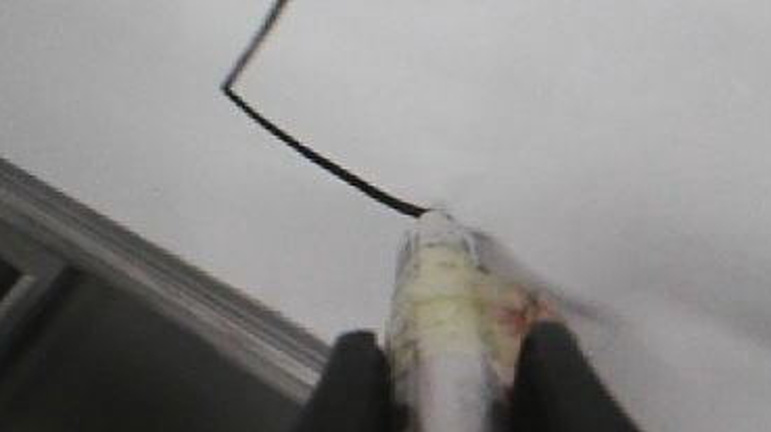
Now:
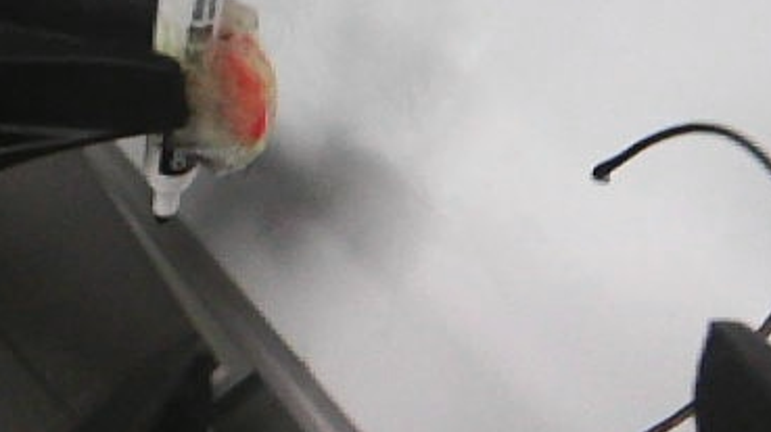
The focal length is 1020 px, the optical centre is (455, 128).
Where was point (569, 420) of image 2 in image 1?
[193, 25]
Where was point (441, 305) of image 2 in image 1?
out of view
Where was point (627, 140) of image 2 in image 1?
out of view
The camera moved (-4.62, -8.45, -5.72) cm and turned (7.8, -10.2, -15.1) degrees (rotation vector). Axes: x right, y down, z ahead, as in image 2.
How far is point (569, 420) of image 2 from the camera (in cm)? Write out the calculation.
Same point in image 1: (193, 25)
Lens distortion: small
Without the rotation = (193, 25) rotated by (-7.8, 10.2, 15.1) degrees = (396, 125)
Shift in y = 125 − 420 = -295 px
Pixels from centre = 125 − 128 = -3 px
Depth = (focal length × move down − pixels from centre × move ahead) ÷ shift = (1020 × (-8.45) − (-3) × (-5.72)) ÷ (-295) = (-8619 − 17.16) ÷ (-295) = -8636.16 ÷ (-295) = 29.3 cm
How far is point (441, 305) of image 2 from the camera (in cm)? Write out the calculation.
Same point in image 1: out of view, so can't triangulate
Depth ≈ 33.1 cm
